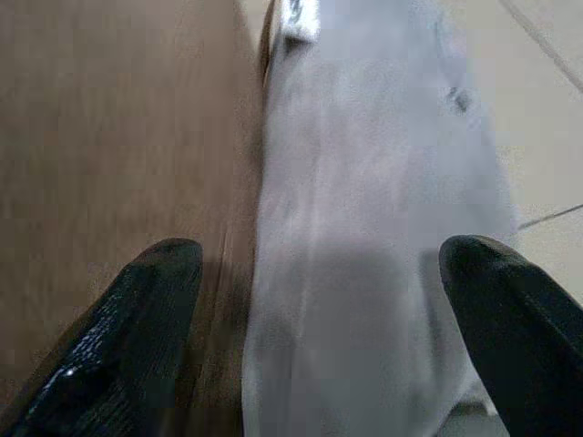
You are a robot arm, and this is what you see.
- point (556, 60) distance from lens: 518 mm.
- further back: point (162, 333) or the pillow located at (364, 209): The pillow located at (364, 209).
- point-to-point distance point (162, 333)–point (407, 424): 82 mm.
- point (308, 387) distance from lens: 111 mm.
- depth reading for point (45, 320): 93 mm.
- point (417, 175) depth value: 135 mm.
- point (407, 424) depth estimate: 114 mm.
